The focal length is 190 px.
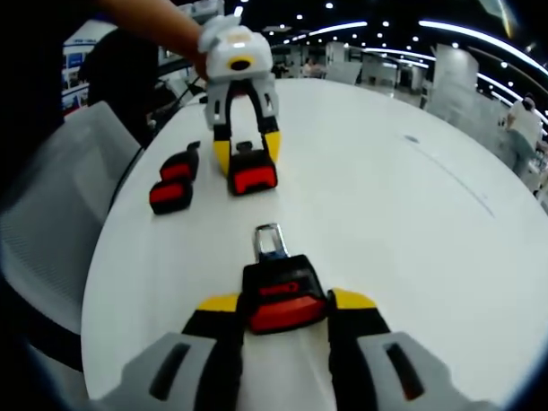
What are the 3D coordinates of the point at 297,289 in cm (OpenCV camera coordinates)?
(1.4, 5.1, 10.6)

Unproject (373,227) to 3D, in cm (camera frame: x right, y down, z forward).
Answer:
(9.9, 2.2, 17.0)

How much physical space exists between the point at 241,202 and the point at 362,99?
769mm

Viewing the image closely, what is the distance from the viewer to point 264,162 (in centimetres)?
20.7

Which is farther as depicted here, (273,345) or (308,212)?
(308,212)

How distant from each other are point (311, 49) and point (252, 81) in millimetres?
6212

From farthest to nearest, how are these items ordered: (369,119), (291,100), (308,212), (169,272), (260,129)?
(291,100) > (369,119) > (260,129) > (308,212) > (169,272)

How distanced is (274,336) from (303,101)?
662 mm

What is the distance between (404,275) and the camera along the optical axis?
0.416 feet

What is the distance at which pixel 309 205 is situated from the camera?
0.20 metres

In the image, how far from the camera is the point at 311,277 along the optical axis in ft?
0.37

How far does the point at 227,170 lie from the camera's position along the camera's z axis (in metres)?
0.23

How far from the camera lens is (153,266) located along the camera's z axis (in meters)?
0.15

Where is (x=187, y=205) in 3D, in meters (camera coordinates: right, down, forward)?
(-0.099, -0.001, 0.203)

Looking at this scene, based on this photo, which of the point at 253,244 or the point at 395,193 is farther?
the point at 395,193

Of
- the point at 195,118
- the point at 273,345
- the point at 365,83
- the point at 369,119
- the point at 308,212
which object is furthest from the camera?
the point at 365,83

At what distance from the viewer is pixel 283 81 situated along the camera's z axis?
48.77 inches

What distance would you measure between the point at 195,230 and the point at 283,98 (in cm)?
65.8

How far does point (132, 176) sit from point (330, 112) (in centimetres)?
51.1

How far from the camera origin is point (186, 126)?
48.2 cm

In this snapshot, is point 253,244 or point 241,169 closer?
point 253,244

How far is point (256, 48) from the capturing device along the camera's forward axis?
0.15 metres

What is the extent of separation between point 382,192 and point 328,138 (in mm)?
166
